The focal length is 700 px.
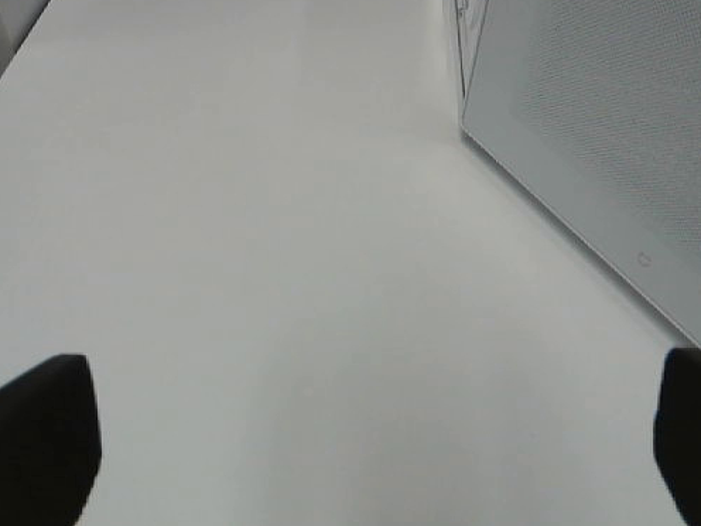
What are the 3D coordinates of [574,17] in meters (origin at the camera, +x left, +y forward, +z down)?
(-0.126, 0.381, -0.138)

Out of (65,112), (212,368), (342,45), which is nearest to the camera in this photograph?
(212,368)

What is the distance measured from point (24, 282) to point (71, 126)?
144mm

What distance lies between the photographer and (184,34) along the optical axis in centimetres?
60.0

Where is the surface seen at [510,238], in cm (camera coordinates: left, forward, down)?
(-10.9, 46.9, -1.7)

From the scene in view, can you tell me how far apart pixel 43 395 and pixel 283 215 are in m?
0.371

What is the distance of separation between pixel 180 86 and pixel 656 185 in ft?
1.195

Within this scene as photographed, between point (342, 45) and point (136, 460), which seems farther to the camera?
point (342, 45)

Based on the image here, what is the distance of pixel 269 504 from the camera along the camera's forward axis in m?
0.350

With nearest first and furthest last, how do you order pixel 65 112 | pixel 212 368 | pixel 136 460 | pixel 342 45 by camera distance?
pixel 136 460
pixel 212 368
pixel 65 112
pixel 342 45

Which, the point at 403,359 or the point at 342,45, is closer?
the point at 403,359

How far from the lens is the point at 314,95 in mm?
556

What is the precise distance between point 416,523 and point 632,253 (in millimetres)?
206

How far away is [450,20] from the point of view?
635 mm

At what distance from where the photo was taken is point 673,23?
1.087ft

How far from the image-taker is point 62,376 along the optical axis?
0.362 ft

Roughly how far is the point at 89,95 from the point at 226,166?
0.134m

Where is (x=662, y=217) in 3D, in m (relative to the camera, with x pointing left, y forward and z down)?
(-0.176, 0.389, -0.026)

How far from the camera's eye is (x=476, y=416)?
0.384m

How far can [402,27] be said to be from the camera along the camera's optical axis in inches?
24.57

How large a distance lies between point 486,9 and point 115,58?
31.0 cm

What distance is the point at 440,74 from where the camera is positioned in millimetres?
582

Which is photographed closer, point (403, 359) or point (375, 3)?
point (403, 359)
